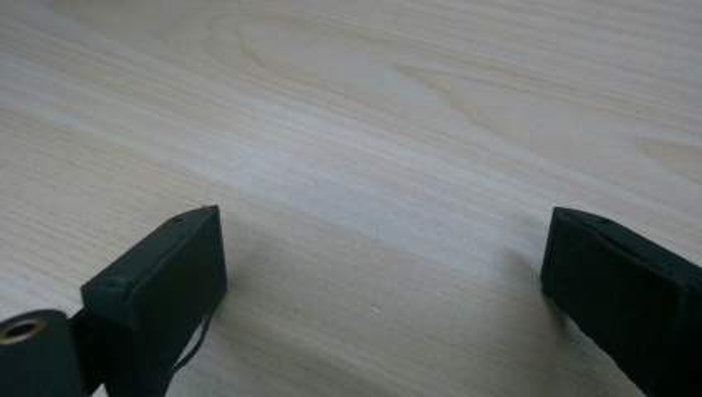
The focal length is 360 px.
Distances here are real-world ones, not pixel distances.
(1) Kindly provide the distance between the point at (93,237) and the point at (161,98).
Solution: roughly 55mm
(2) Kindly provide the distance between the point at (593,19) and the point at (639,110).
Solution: roughly 51mm
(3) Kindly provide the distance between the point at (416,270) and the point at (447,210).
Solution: roughly 22mm
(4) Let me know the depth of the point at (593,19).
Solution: roughly 152mm
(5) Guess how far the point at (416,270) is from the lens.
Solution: roughly 101mm
